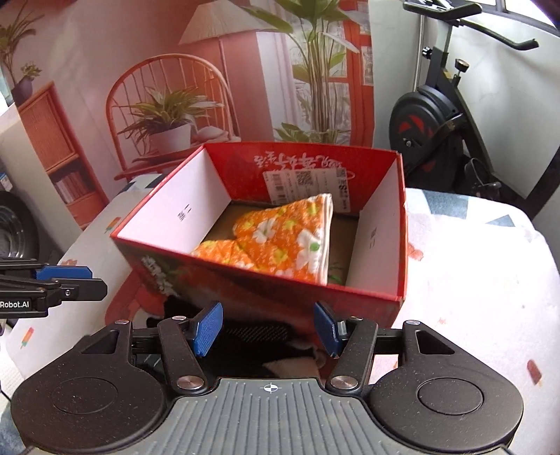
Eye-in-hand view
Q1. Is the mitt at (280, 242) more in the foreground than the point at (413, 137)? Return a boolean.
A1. True

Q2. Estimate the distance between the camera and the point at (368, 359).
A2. 6.8 cm

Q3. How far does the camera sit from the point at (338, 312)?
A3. 19.4 cm

